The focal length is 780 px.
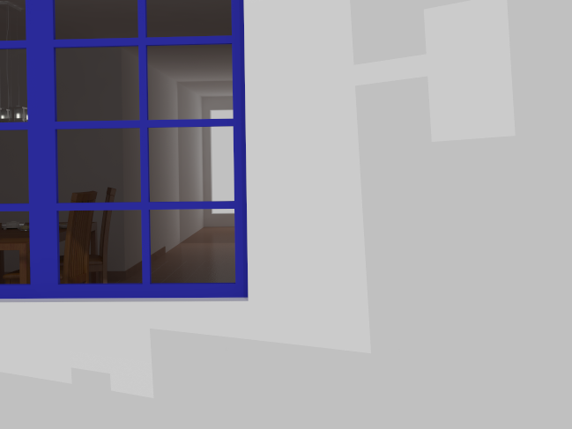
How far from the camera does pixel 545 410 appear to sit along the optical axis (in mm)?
3125

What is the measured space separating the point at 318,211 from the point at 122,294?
88 centimetres

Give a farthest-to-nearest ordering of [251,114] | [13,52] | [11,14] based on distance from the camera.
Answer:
[13,52], [11,14], [251,114]

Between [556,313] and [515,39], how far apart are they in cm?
108

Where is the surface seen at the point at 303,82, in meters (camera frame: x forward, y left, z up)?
(3.06, -0.07, 0.52)

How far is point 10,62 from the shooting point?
826 cm

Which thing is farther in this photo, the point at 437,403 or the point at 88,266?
the point at 88,266

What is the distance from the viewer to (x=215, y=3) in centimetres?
602

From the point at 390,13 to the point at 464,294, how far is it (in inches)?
44.8

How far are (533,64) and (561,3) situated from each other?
0.26 m

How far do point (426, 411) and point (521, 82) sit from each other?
1.34 m

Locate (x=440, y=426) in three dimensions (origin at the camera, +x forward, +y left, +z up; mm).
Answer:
(3141, -605, -832)

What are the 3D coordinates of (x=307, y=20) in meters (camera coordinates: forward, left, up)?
(3.04, -0.08, 0.76)

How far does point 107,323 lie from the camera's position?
314 centimetres

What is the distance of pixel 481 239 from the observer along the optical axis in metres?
3.08

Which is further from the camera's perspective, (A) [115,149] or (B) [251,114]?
(A) [115,149]

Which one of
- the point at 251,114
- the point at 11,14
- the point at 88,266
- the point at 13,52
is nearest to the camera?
the point at 251,114

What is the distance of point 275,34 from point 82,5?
3450 mm

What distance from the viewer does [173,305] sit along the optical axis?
10.3ft

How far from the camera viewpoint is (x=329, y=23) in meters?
3.04

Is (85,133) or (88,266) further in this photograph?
(85,133)

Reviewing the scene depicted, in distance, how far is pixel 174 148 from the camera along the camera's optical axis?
11691mm

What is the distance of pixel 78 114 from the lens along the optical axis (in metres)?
8.28
